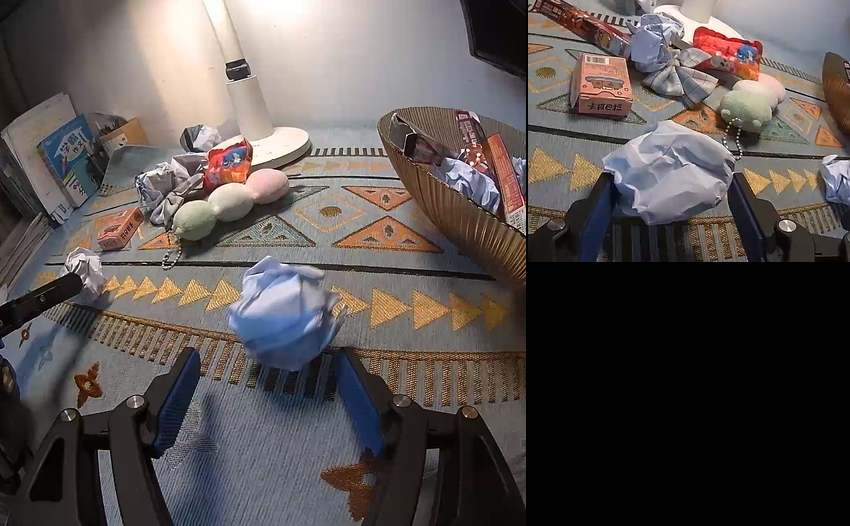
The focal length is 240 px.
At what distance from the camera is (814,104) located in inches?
14.52

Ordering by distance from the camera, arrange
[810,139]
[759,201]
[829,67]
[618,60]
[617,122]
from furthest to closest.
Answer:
[829,67] → [810,139] → [618,60] → [617,122] → [759,201]

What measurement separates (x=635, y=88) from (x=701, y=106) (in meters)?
0.07

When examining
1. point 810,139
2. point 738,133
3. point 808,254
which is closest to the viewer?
point 808,254

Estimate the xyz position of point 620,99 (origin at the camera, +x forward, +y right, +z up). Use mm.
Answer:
(173, -50, 23)

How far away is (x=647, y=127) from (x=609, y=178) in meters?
0.09

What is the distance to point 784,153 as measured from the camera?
0.24m

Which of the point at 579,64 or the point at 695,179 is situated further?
the point at 579,64

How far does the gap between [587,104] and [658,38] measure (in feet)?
0.28

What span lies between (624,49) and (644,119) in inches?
3.31

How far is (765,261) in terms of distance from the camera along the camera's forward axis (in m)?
0.07

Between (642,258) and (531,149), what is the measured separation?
0.10 meters

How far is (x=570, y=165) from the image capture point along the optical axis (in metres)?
0.14

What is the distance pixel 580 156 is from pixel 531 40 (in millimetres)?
157

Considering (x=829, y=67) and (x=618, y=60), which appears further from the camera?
(x=829, y=67)

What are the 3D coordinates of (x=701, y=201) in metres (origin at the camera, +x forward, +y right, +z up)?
(0.112, 0.006, -0.034)

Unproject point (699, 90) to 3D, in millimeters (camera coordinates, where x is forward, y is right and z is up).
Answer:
(223, 10, 37)

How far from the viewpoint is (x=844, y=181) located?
203 millimetres

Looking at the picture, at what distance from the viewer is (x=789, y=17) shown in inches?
18.28

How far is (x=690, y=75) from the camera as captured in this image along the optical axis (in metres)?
0.23

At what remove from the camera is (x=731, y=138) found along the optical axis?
223 mm

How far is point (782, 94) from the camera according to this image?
10.91 inches

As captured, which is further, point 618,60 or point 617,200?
point 618,60
